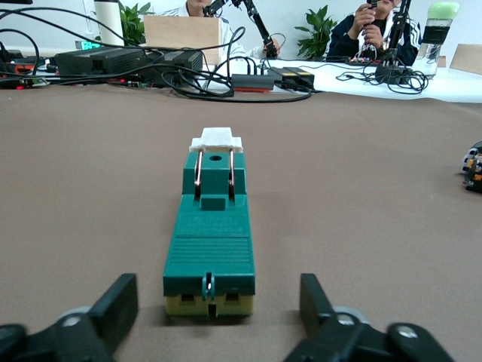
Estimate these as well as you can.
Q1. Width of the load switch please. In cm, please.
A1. 4.3 cm.

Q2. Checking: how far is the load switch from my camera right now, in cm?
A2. 15.4 cm.

